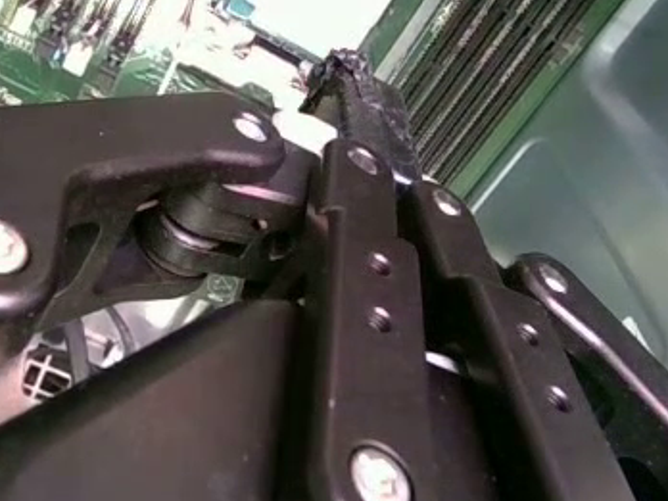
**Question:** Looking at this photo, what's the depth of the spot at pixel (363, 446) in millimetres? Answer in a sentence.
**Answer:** It's 70 millimeters away.

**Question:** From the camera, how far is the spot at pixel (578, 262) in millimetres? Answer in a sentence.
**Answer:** I'd say 225 millimeters.

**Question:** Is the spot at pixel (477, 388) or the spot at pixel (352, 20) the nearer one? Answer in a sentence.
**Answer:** That's the spot at pixel (477, 388).

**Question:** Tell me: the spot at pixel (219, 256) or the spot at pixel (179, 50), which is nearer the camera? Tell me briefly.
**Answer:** The spot at pixel (219, 256).

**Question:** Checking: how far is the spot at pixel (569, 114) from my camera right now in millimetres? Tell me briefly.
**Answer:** Looks like 259 millimeters.

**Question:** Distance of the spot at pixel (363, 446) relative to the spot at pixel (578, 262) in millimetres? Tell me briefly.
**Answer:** Close to 170 millimeters.

